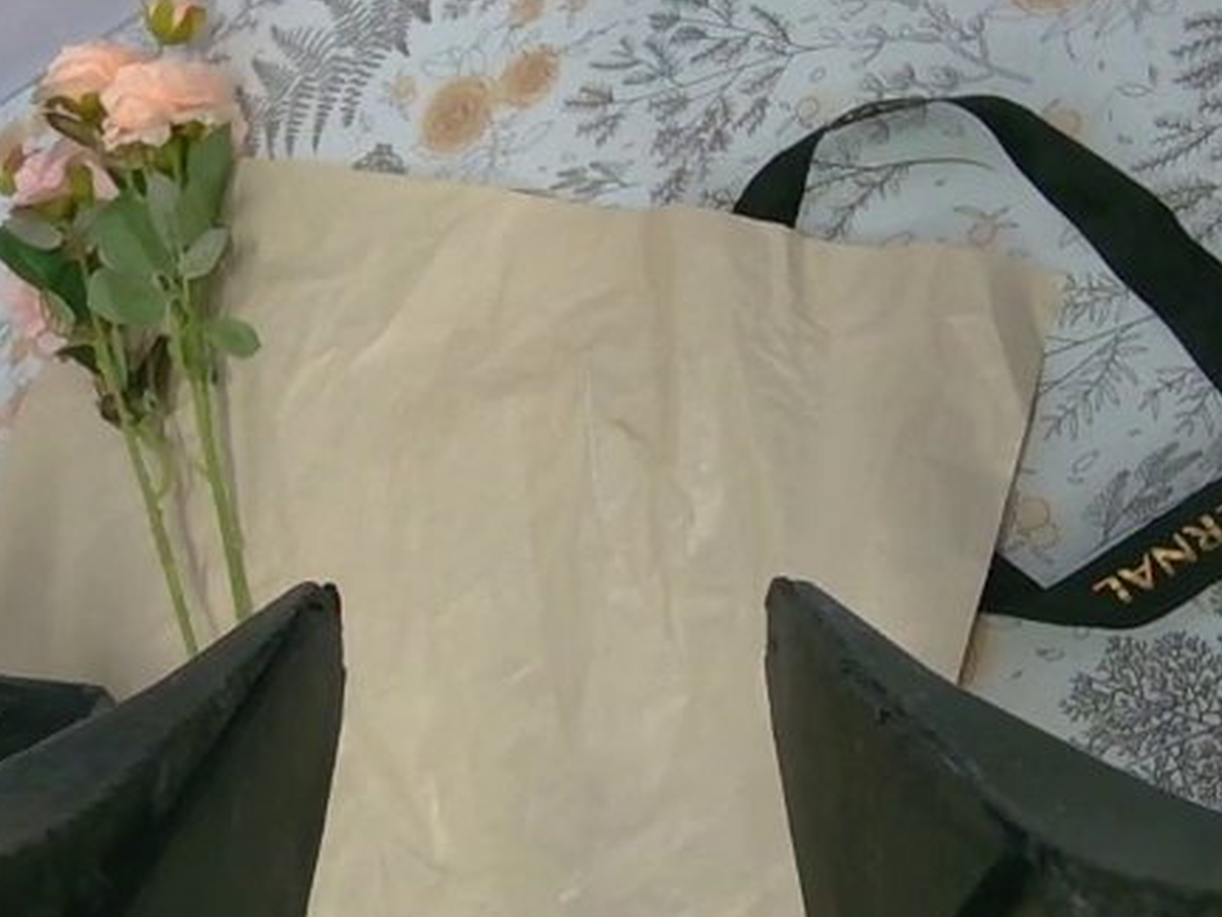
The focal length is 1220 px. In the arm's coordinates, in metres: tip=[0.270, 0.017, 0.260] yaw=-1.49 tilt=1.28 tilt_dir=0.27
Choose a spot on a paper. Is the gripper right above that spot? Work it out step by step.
Paper: at (594, 416)
Where the gripper would land: (1046, 764)
Gap right in the image ≈ -0.144 m
Gap up in the image ≈ 0.135 m
Image right, in the arm's axes = (cos(yaw), sin(yaw)) = (cos(-1.49), sin(-1.49)) = (0.081, -0.997)
Image up, in the arm's axes = (-sin(yaw), cos(yaw)) = (0.997, 0.081)
Move = gap right × image right + gap up × image up = -0.144 × (0.081, -0.997) + 0.135 × (0.997, 0.081) = (0.123, 0.155) m
Goal = tip + move = (0.270, 0.017) + (0.123, 0.155) = (0.393, 0.172) m
Length of the move = √(0.123² + 0.155²) = 0.198 m
Lined up (within 0.02 m)? 0.198 ≥ 0.02, so no
